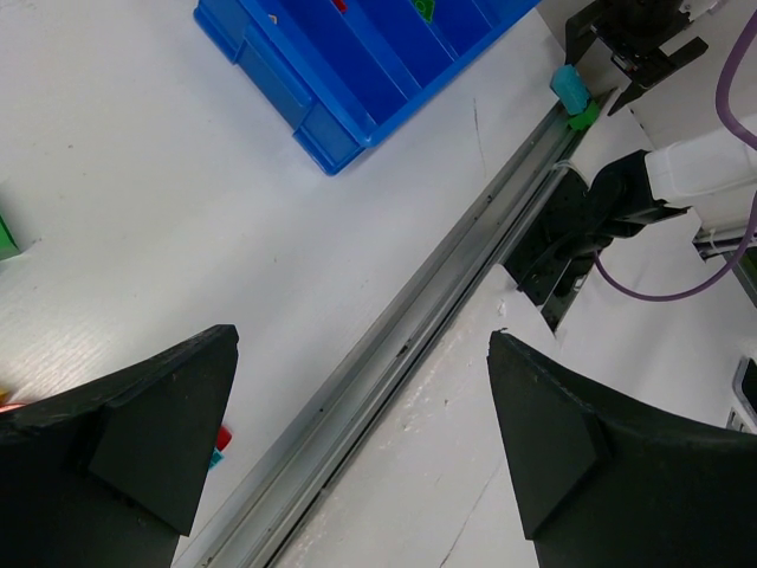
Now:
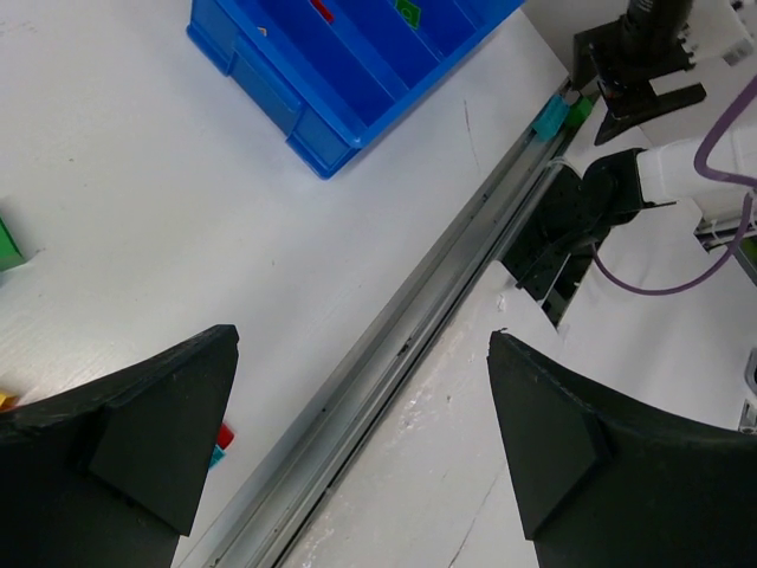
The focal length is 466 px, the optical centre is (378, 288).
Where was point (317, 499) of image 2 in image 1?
[312, 500]
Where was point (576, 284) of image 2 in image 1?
[576, 289]
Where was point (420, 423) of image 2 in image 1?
[417, 425]
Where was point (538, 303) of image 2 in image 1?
[538, 308]
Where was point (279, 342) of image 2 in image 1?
[279, 341]
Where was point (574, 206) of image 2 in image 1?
[579, 213]
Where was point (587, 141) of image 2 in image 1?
[594, 142]
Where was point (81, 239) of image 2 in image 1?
[79, 230]
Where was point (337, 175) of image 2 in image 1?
[344, 172]
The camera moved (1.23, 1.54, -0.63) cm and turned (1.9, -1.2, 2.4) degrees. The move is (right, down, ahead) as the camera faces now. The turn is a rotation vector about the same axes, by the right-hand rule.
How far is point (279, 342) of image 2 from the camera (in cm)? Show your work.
Same point in image 1: (279, 341)
Lens distortion: small
Corrected for the turn = (279, 341) rotated by (-1.9, 1.2, -2.4) degrees = (291, 360)
Parallax in y = 360 - 342 = 18 px
Pixels from centre = 360 - 288 = 72 px
Depth = (focal length * move down - pixels from centre * move ahead) / parallax = (466 * 1.54 - 72 * (-0.63)) / 18 = (717.64 - (-45.36)) / 18 = 763 / 18 = 42.4 cm
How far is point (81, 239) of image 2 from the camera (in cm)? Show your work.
Same point in image 1: (79, 230)
Lens distortion: small
Corrected for the turn = (79, 230) rotated by (-1.9, 1.2, -2.4) degrees = (92, 258)
Parallax in y = 258 - 239 = 19 px
Pixels from centre = 258 - 288 = -30 px
Depth = (focal length * move down - pixels from centre * move ahead) / parallax = (466 * 1.54 - (-30) * (-0.63)) / 19 = (717.64 - 18.9) / 19 = 698.74 / 19 = 36.8 cm
